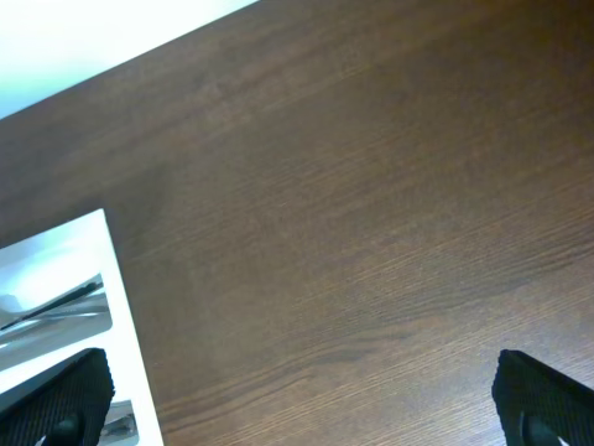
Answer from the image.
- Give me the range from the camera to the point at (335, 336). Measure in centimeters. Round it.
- 38 centimeters
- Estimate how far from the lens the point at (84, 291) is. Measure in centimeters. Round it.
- 42 centimeters
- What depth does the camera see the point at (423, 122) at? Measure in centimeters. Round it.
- 42 centimeters
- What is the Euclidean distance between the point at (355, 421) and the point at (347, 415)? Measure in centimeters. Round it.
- 1 centimeter
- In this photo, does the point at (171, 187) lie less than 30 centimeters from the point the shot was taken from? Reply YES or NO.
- NO
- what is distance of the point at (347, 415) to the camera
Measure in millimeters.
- 366 millimeters
